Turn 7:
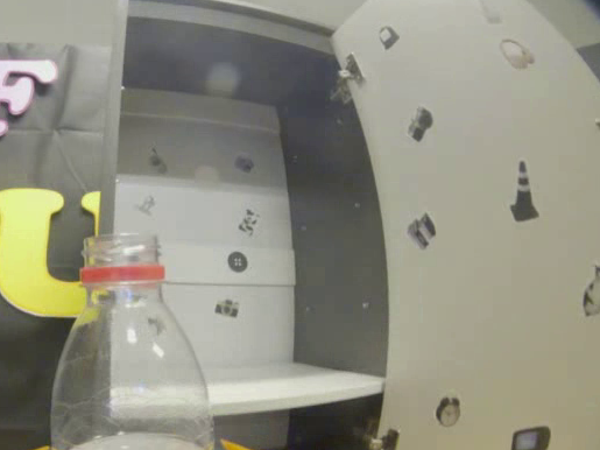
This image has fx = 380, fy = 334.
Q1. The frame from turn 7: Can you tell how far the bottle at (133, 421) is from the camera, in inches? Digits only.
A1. 3.5

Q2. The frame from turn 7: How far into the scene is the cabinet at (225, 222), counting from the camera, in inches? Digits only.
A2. 27.0

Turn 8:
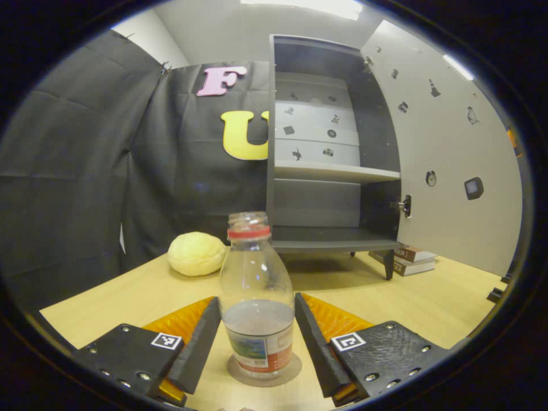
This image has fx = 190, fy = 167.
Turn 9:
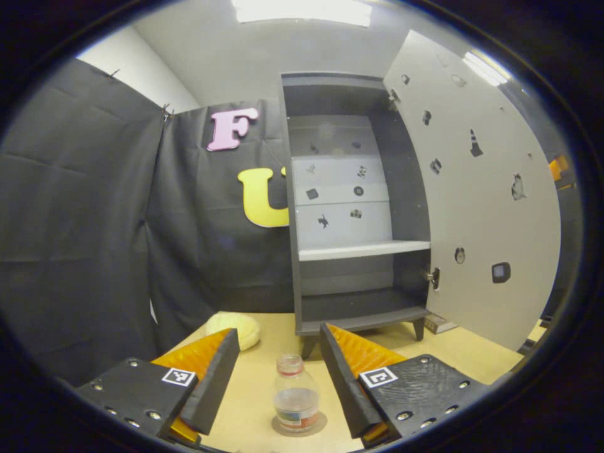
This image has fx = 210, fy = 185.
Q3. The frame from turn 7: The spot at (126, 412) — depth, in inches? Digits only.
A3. 3.5

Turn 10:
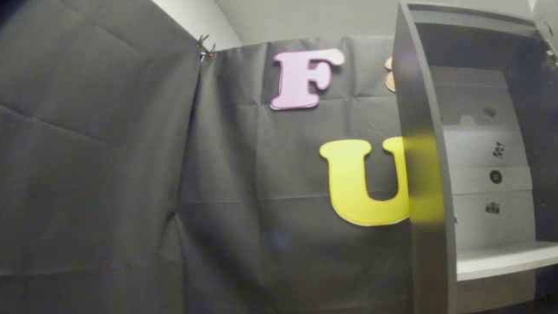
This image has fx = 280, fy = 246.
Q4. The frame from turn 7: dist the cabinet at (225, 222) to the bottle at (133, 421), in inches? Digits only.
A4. 23.9

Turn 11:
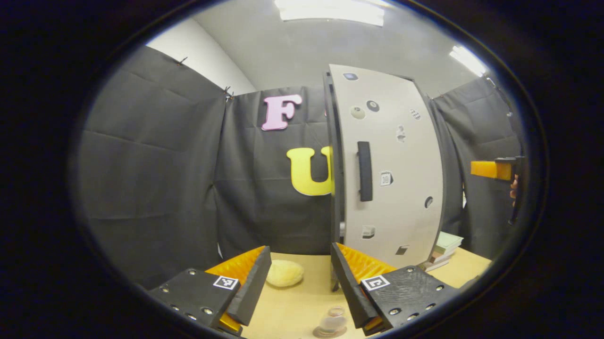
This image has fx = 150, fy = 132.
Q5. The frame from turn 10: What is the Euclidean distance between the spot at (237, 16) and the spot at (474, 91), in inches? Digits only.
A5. 92.8

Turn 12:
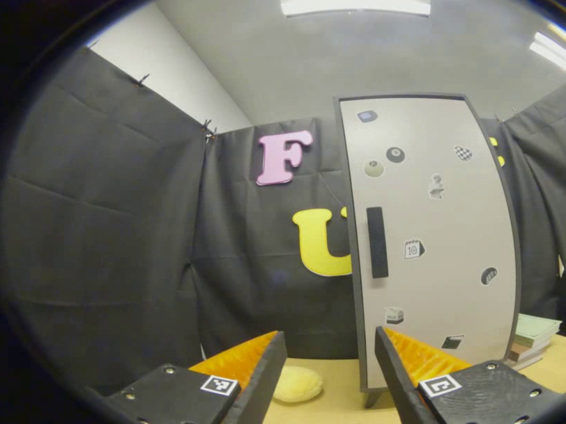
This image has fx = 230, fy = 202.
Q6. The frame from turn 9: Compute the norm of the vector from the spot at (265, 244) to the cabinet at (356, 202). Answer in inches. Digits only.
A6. 16.8

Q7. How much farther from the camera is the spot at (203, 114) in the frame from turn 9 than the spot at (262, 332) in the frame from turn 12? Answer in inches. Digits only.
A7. 5.0

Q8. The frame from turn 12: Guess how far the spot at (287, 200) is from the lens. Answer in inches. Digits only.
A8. 38.9

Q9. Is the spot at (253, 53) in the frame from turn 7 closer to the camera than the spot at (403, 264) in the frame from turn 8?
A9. no

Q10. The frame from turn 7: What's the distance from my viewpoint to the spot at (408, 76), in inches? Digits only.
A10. 18.1

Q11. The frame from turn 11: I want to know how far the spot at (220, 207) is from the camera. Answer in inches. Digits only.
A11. 34.3

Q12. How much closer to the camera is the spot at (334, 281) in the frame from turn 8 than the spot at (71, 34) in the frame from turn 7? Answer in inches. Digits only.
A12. 54.9

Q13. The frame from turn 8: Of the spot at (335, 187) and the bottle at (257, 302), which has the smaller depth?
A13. bottle at (257, 302)

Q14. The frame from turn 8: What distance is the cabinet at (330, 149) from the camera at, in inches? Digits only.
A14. 26.5

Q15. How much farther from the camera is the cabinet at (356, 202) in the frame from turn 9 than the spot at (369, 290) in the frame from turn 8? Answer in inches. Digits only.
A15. 12.9

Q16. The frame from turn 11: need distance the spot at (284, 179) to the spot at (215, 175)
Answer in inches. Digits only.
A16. 19.0

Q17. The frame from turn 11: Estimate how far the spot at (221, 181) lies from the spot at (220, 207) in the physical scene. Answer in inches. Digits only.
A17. 7.6

